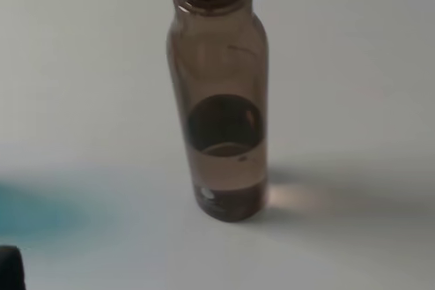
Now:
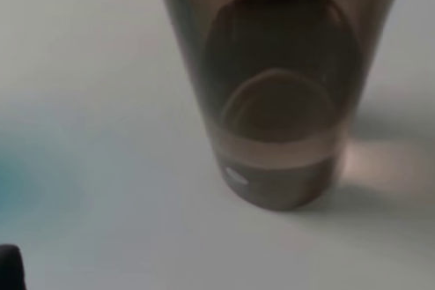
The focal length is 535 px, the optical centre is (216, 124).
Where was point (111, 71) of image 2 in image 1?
[125, 150]
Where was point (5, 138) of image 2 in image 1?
[57, 190]
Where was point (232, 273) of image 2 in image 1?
[205, 259]
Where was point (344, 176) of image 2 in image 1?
[270, 203]
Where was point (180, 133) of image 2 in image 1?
[170, 183]
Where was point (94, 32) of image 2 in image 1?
[114, 128]
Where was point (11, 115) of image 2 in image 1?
[60, 176]
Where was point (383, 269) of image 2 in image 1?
[295, 251]
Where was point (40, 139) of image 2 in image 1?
[79, 190]
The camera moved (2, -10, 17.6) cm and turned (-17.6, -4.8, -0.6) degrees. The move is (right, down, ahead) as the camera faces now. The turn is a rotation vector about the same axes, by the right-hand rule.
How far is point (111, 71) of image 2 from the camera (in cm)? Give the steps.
Match in image 1: (125, 150)
Lens distortion: small
Corrected for the turn = (125, 150) rotated by (17.6, 4.8, 0.6) degrees = (169, -18)
Parallax in y = -18 - 71 = -89 px
Pixels from centre = -18 - 124 = -142 px
Depth = (focal length × move down - pixels from centre × move ahead) / parallax = (535 × (-10) - (-142) × 17.6) / (-89) = (-5350 - (-2499.2)) / (-89) = -2850.8 / (-89) = 32.0 cm
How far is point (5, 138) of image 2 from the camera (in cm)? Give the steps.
Match in image 1: (57, 190)
Lens distortion: small
Corrected for the turn = (57, 190) rotated by (17.6, 4.8, 0.6) degrees = (104, 23)
Parallax in y = 23 - 138 = -115 px
Pixels from centre = 23 - 124 = -101 px
Depth = (focal length × move down - pixels from centre × move ahead) / parallax = (535 × (-10) - (-101) × 17.6) / (-115) = (-5350 - (-1777.6)) / (-115) = -3572.4 / (-115) = 31.1 cm
